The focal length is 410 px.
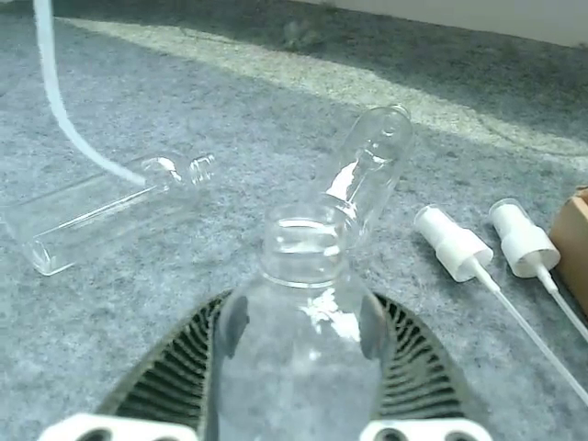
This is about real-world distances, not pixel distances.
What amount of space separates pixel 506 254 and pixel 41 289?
0.815 feet

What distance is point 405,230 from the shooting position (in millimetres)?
240

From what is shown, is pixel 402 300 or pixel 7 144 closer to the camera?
pixel 402 300

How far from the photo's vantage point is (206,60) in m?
0.382

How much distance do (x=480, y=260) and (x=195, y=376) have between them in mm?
163

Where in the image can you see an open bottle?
[299,367]

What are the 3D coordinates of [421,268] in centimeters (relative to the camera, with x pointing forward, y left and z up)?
(22.2, -6.3, -2.6)

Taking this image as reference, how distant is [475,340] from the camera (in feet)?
0.637

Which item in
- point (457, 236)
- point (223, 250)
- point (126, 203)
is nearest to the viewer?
point (457, 236)

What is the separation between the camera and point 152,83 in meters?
0.361

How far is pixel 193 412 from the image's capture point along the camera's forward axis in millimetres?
77

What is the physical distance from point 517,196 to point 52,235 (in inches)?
11.12

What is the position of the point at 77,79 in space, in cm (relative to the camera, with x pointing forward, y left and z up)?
(37.2, 20.3, 12.7)

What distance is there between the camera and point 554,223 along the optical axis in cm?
20.9

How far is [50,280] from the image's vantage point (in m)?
0.230

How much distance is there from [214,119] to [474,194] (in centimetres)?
19.6

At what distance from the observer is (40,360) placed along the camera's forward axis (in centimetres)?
19.9

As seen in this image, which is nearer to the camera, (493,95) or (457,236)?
(457,236)
